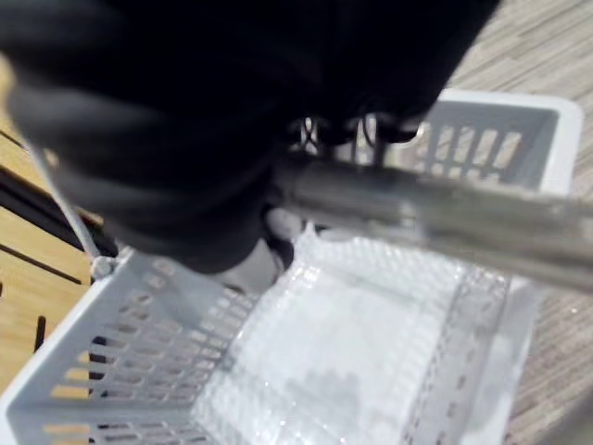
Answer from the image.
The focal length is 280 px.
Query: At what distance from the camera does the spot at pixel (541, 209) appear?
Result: roughly 6.1 centimetres
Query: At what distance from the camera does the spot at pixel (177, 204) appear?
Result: roughly 6.2 centimetres
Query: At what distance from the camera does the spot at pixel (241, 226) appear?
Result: roughly 7.6 centimetres
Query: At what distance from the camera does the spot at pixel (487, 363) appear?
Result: roughly 12.5 centimetres
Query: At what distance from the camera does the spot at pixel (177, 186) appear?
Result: roughly 6.0 centimetres
